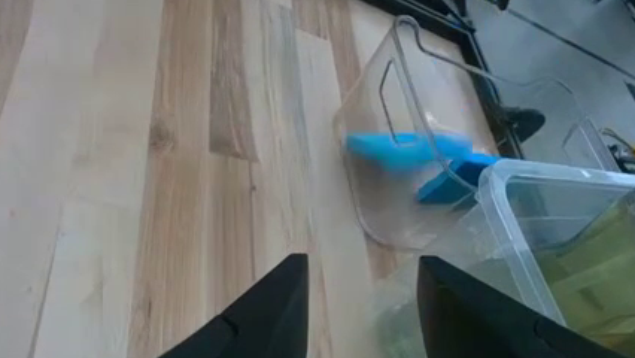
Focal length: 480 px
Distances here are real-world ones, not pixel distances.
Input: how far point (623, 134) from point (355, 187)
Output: roughly 3735 millimetres
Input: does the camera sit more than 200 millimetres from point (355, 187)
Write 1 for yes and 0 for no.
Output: 1
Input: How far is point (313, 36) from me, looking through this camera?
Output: roughly 507 millimetres
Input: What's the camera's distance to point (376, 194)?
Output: roughly 421 millimetres
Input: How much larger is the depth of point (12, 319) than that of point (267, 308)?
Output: roughly 157 millimetres
